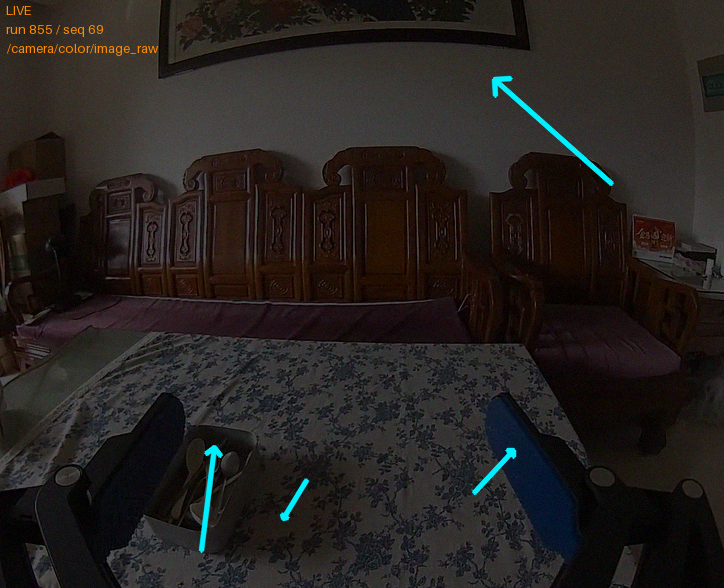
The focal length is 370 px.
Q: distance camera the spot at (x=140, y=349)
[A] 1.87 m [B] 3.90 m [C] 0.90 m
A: [C] 0.90 m
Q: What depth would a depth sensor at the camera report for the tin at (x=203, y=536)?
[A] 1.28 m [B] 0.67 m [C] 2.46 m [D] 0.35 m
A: [D] 0.35 m
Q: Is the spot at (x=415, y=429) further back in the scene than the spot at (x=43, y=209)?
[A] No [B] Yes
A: [A] No
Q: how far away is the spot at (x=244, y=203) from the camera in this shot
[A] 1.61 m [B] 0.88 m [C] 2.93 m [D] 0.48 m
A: [A] 1.61 m
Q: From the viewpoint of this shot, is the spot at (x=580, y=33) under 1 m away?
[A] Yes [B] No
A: [B] No
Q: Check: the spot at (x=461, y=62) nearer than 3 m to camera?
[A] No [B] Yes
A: [B] Yes
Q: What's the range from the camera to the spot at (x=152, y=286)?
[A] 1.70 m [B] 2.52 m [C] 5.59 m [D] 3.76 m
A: [A] 1.70 m
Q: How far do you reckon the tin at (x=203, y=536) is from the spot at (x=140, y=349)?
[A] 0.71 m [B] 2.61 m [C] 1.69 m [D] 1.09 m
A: [A] 0.71 m
